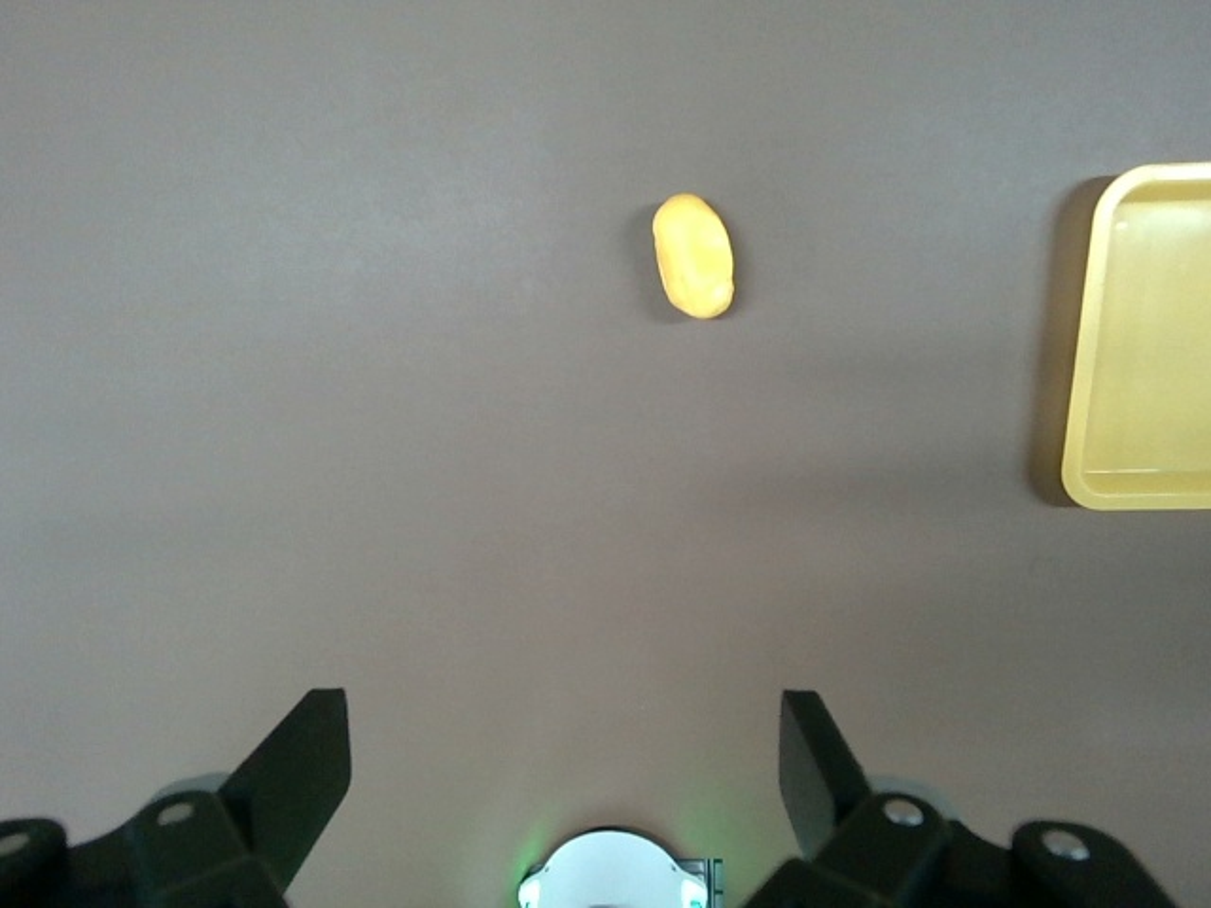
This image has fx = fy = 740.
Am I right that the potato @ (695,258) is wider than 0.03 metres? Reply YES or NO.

YES.

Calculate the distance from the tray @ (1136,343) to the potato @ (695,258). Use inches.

14.2

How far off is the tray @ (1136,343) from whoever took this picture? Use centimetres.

57.4

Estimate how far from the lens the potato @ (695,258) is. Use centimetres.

53.5

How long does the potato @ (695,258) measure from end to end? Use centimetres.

9.1

